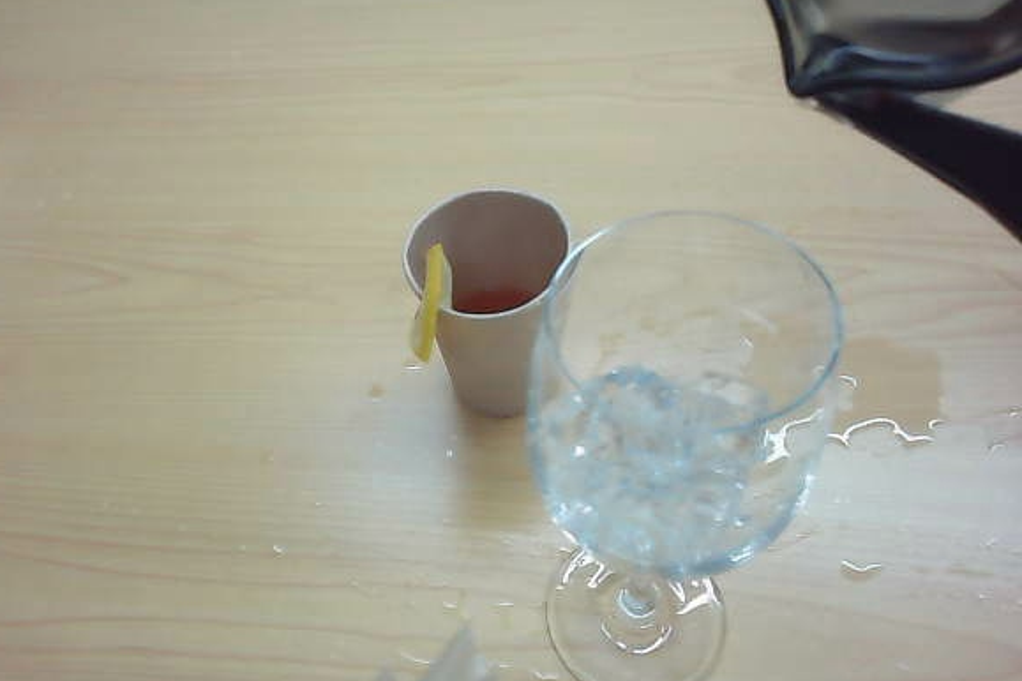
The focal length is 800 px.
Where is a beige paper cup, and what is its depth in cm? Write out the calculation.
Pixel: (502, 237)
Endpoints: (450, 378), (502, 191)
Size in pixels = sqrt((502 - 450)^2 + (378 - 191)^2) = 194 px
True size ≈ 9.0 cm
Distance = focal length * true size / size in pixels = 800 * 9.0 / 194 = 37.1 cm
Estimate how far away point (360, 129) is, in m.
0.548
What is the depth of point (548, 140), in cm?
52.0
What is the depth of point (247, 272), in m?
0.482
